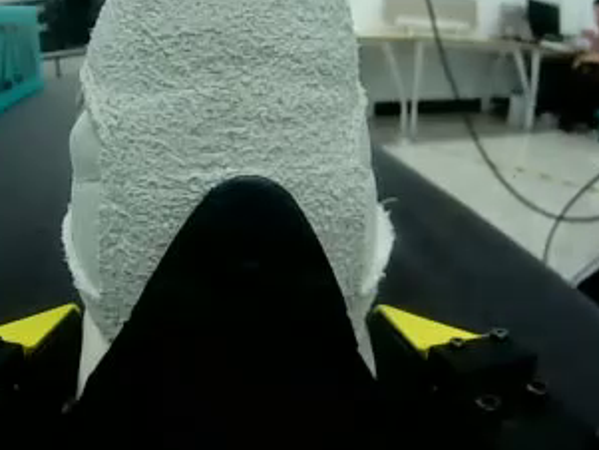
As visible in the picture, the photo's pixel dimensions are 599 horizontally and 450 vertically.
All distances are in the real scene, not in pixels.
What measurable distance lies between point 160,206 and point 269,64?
3.4 centimetres

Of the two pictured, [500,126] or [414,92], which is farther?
[500,126]

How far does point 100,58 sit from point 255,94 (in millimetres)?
32

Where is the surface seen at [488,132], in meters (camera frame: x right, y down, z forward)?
(1.611, -0.704, 3.228)

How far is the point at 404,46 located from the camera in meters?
3.055

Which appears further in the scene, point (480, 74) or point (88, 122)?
point (480, 74)

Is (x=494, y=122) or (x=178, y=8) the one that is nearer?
(x=178, y=8)

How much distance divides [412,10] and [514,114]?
4.301 ft

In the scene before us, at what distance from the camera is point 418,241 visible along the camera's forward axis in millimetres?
207

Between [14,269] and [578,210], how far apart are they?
246.7cm

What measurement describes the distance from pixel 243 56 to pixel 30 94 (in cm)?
70.2

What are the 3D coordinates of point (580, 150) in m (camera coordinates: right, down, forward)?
(2.371, -0.491, 2.907)

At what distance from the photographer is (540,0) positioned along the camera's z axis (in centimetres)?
345.6

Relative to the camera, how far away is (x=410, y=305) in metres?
0.163

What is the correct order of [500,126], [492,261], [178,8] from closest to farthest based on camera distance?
[178,8], [492,261], [500,126]

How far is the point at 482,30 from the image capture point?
137.87 inches

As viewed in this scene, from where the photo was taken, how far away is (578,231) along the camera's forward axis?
175.1 cm

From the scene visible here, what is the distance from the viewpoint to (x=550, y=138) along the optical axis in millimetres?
3158

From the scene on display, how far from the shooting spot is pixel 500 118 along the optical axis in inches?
142.85

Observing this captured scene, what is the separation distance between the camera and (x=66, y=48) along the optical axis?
87.86 inches

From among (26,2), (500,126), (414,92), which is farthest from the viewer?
(500,126)

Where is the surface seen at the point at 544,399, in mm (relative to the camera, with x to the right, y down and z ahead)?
(47, 34, 65)

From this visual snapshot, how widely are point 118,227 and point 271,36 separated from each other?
4.8 cm
